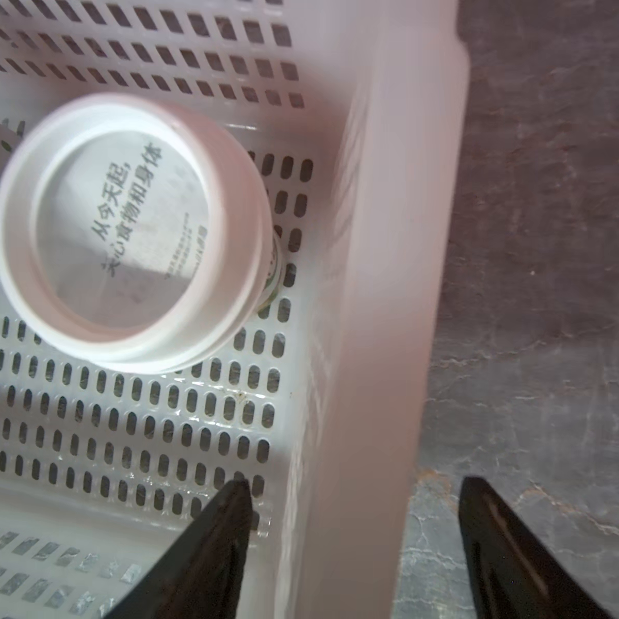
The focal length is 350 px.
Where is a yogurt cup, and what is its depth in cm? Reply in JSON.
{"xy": [137, 248], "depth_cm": 10.1}
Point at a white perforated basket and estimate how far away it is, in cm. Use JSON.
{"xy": [42, 465], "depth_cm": 17.6}
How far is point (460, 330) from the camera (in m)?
0.164
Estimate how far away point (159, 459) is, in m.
0.171
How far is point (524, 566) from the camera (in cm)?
6.2
